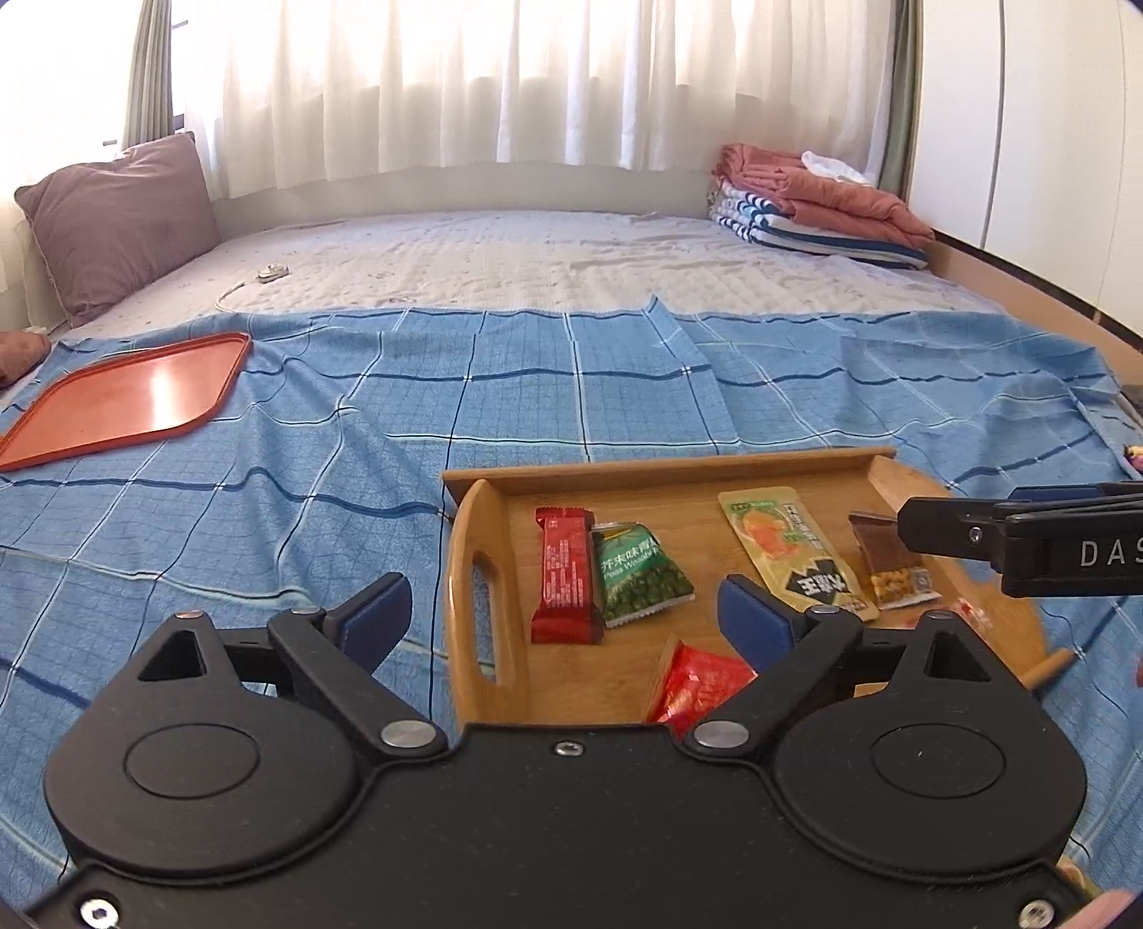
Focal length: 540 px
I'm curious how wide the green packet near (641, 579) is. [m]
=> Close to 0.042 m.
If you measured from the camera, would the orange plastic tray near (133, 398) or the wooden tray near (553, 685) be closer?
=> Going with the wooden tray.
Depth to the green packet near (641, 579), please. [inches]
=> Somewhere near 10.8 in.
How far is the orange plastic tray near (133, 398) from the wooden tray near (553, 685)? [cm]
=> That's roughly 57.1 cm.
